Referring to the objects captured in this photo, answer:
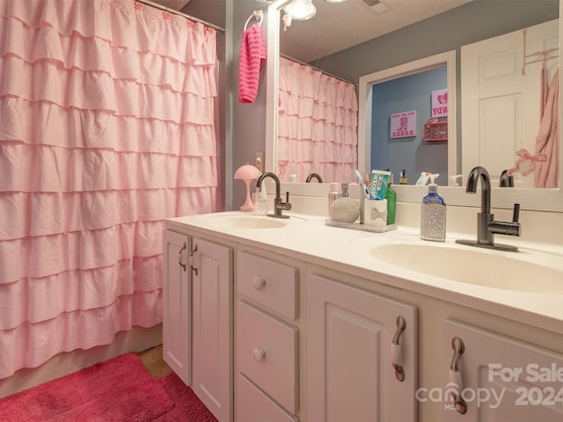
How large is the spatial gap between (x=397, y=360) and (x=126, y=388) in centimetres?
139

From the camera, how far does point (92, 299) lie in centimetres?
149

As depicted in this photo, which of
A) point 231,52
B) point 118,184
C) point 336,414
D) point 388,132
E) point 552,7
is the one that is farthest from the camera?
point 231,52

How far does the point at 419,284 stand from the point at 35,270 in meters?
1.57

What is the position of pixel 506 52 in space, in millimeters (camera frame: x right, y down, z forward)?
(668, -471, 915)

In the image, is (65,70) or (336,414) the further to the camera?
(65,70)

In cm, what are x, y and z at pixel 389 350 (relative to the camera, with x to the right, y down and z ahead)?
(21, 27, 59)

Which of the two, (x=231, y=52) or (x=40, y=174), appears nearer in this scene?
(x=40, y=174)

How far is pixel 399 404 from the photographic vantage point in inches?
22.5

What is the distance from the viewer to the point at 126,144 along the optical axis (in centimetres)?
156

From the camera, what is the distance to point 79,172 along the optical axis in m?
1.42

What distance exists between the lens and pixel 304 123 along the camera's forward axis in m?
1.57

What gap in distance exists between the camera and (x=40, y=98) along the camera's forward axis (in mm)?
1302

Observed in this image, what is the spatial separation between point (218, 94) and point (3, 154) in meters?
1.18

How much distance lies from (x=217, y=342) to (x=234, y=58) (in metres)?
1.68

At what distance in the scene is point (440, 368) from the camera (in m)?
0.53

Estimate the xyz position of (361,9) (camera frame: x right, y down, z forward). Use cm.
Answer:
(34, -85, 128)

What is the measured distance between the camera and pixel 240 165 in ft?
6.33

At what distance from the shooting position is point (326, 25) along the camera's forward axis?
141 centimetres

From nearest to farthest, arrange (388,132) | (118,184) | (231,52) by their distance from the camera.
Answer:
(388,132) → (118,184) → (231,52)

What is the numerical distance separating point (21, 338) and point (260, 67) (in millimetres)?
1798

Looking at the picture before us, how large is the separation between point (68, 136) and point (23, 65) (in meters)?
0.32

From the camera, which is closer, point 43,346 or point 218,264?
point 218,264
